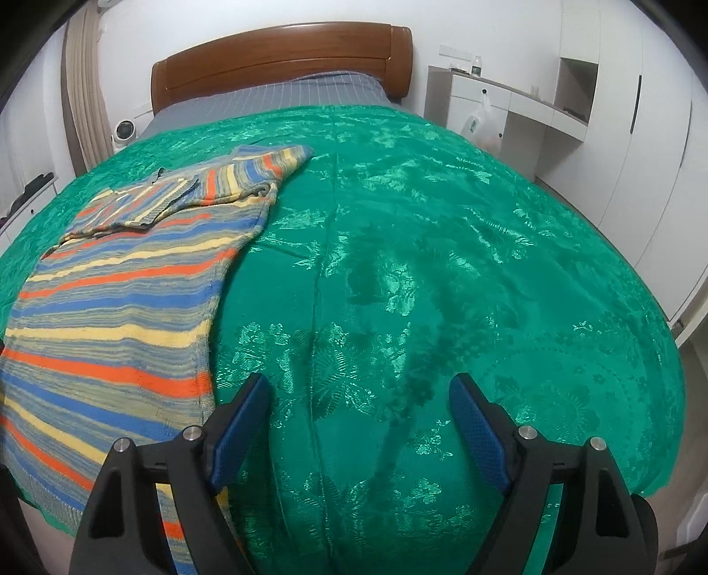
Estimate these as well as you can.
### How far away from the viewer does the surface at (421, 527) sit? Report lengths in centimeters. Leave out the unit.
8.0

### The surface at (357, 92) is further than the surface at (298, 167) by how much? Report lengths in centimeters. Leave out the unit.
80.9

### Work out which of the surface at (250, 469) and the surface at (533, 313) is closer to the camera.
surface at (250, 469)

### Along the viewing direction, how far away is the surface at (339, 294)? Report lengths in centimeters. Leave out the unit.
15.3

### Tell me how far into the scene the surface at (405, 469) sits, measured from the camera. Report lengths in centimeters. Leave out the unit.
9.6

